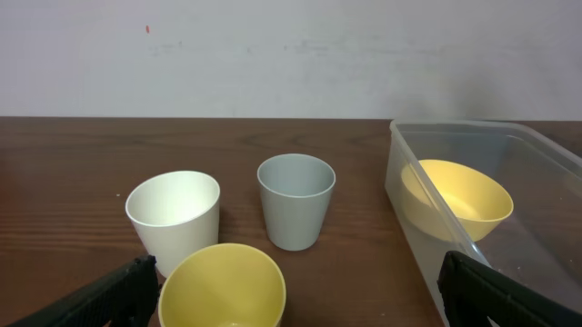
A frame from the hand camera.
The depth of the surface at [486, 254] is 12.5 inches.
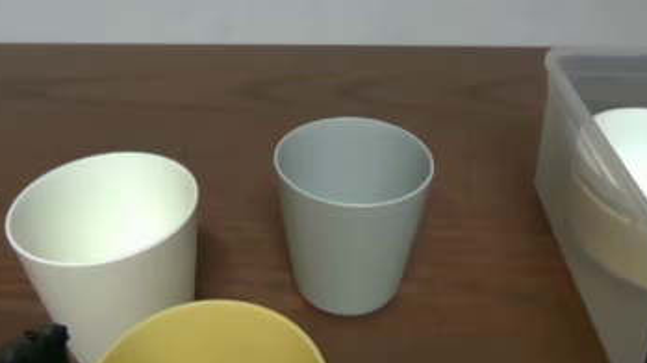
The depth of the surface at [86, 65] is 21.9 inches.
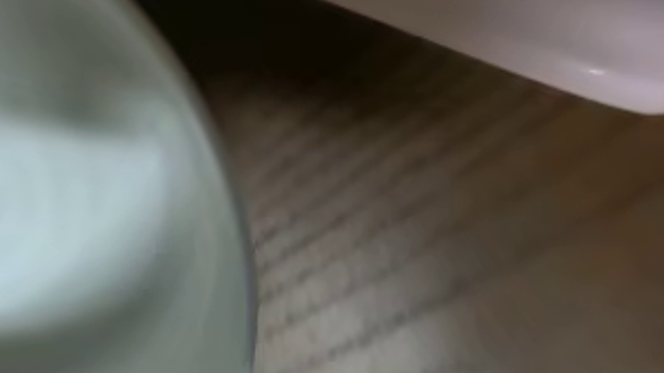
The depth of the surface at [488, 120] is 5.4 inches.
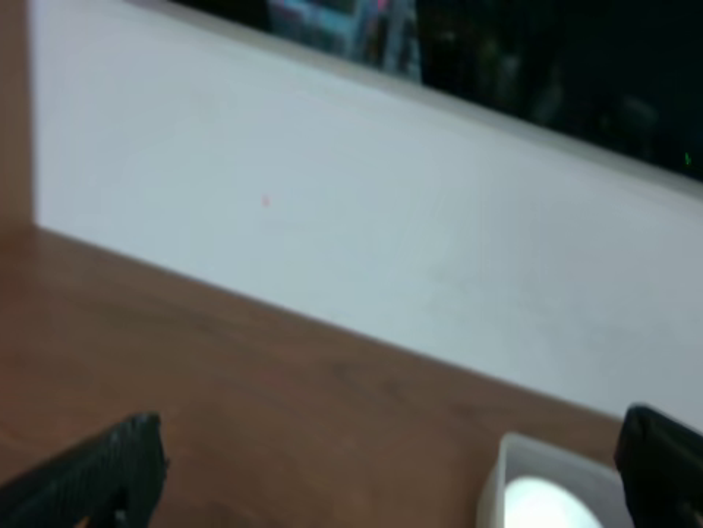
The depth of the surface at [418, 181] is 24.4 inches.
